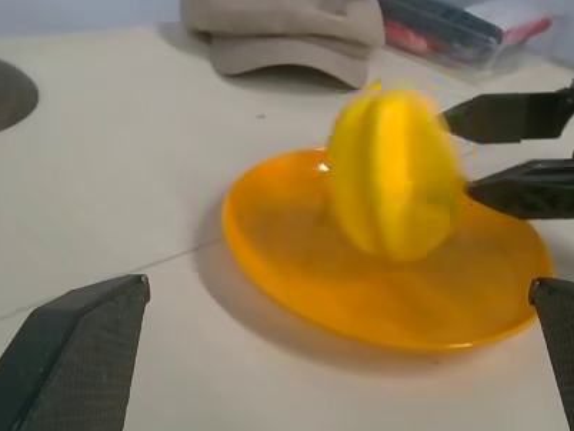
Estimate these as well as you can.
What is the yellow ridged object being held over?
An orange plate
Given 72 centimeters, is the plate @ [304, 273] nearer the camera than that?
yes
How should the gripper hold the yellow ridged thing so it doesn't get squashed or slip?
Grip it gently but steadily on opposite sides, and lower it slowly before letting go.
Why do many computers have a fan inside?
The fan moves air to carry heat away from parts such as the processor.
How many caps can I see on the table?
There is one cap on the table.
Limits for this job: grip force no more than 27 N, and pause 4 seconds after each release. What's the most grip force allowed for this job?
27 N
